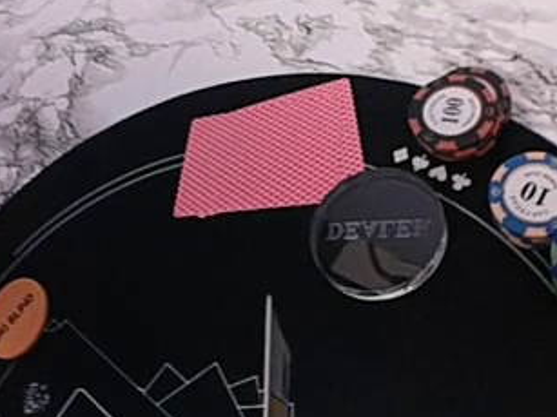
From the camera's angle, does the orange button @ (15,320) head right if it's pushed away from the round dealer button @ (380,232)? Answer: no
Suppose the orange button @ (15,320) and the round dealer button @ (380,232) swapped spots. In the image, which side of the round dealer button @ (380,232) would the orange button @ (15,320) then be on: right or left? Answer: right
